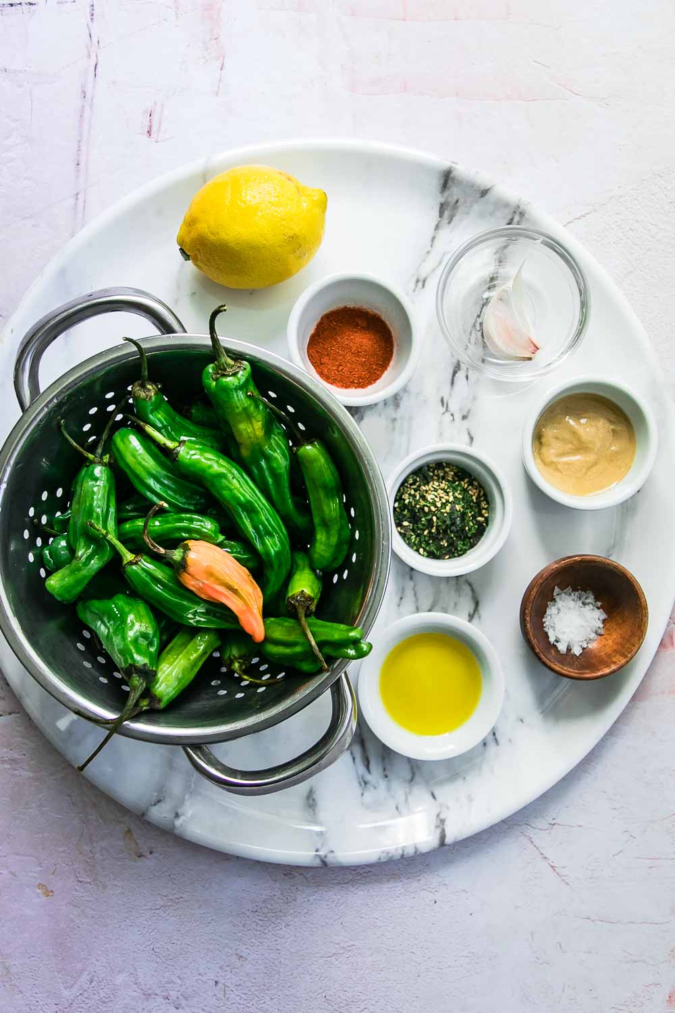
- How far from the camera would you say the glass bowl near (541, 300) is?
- It's about 55.4 cm away.
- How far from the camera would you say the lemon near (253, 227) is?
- It's about 49.6 cm away.
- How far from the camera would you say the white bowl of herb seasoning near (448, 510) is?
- It's about 53.4 cm away.
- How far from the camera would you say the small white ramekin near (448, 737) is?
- It's about 54.1 cm away.
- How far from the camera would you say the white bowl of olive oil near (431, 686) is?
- It's about 54.5 cm away.
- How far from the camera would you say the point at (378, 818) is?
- It's about 54.8 cm away.
